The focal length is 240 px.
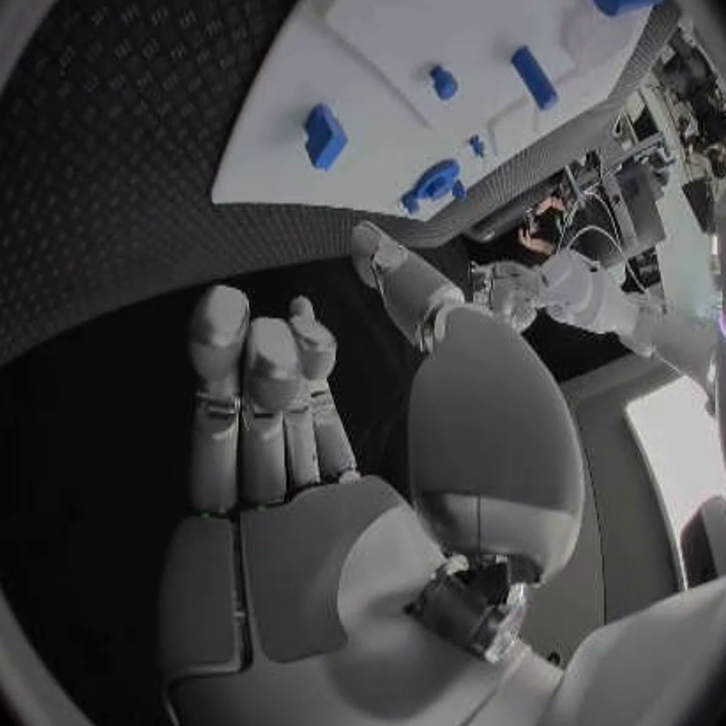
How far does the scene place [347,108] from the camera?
0.107m

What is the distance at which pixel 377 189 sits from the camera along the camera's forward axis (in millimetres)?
218

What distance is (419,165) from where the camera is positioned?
0.205 meters

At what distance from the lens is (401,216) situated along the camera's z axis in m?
0.327

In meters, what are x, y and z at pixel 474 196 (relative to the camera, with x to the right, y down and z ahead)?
(0.230, -0.269, 0.412)

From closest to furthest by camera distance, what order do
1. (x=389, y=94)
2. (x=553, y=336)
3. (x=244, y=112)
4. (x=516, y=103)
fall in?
(x=244, y=112) < (x=389, y=94) < (x=516, y=103) < (x=553, y=336)

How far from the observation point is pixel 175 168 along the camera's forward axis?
0.084 metres

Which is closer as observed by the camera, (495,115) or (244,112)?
(244,112)

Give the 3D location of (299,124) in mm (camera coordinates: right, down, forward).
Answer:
(-35, -104, 102)

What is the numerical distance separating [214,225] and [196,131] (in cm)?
7.6

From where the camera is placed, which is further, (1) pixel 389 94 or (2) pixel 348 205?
(2) pixel 348 205

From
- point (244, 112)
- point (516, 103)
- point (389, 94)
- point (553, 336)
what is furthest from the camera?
point (553, 336)

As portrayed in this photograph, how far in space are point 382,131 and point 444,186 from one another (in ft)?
0.408

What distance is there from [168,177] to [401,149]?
174 millimetres

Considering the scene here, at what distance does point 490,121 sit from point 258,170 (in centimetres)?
21.9

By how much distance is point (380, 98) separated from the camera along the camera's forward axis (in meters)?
0.107

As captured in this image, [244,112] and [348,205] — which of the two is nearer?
[244,112]

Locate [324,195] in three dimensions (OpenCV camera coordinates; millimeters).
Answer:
(-33, -114, 182)

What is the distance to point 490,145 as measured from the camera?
0.216m

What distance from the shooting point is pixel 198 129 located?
7.6cm

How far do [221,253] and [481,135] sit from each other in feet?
0.910

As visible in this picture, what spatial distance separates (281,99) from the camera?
83mm
